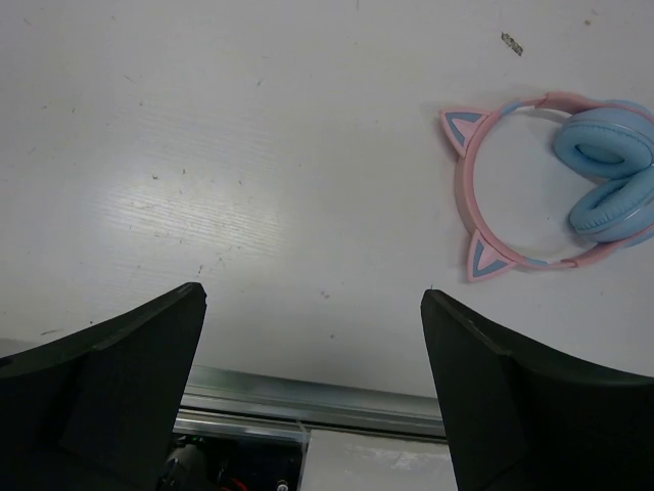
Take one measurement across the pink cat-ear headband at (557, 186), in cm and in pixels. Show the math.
Physical span ≈ 18.1 cm
Edge pixels: (543, 96), (571, 267)
Span in the image = √((571 - 543)² + (267 - 96)²) = 173 px
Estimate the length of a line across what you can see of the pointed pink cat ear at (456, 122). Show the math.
Physical span ≈ 3.9 cm
Edge pixels: (439, 112), (474, 133)
Span in the image = √((474 - 439)² + (133 - 112)²) = 41 px
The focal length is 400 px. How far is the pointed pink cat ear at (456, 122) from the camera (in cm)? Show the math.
Distance from the camera = focal length · physical span / span in the image = 400 · 3.9 / 41 = 38.0 cm
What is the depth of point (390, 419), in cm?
39.4
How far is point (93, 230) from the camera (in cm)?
35.1
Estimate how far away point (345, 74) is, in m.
0.396
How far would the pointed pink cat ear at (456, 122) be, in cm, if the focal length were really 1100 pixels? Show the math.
Distance from the camera = focal length · physical span / span in the image = 1100 · 3.9 / 41 = 104.6 cm
